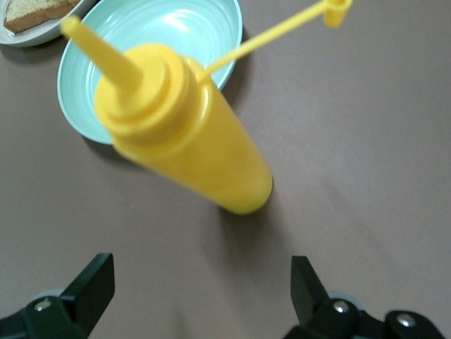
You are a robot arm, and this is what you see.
Question: With one ping from a sonar on the camera, would it pick up the echo off the bread slice near (30,8) after the one off the yellow squeeze bottle near (169,120)?
Answer: Yes.

Question: Does moving the bread slice near (30,8) to the image centre require decreasing its x-coordinate?
Answer: No.

Question: In the camera's view, shifting the gripper which way, right or left, would narrow the sideways gap to the bread slice near (30,8)?
Answer: Left.

